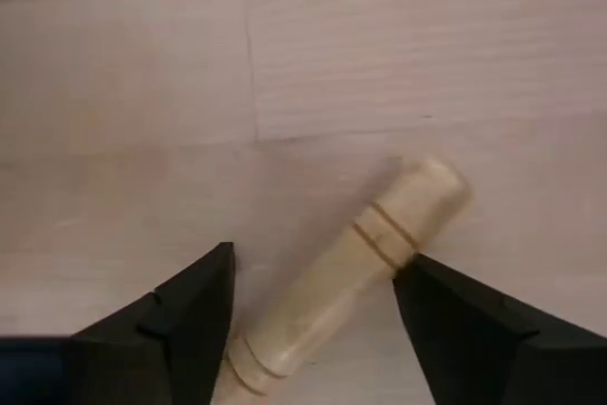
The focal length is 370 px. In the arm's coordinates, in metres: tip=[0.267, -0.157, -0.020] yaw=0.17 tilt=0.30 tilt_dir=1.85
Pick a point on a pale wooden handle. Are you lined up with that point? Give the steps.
Pale wooden handle: at (377, 245)
Where the gripper would land: (319, 263)
Error right in the image ≈ 0.013 m
Error up in the image ≈ 0.009 m
Image right, in the arm's axes = (cos(yaw), sin(yaw)) = (cos(0.17), sin(0.17)) = (0.986, 0.169)
Image up, in the arm's axes = (-sin(yaw), cos(yaw)) = (-0.169, 0.986)
Move = error right × image right + error up × image up = 0.013 × (0.986, 0.169) + 0.009 × (-0.169, 0.986) = (0.011, 0.011) m
Goal = tip + move = (0.267, -0.157) + (0.011, 0.011) = (0.278, -0.146) m
Length of the move = √(0.011² + 0.011²) = 0.016 m
Lined up (within 0.02 m)? 0.016 < 0.02, so yes
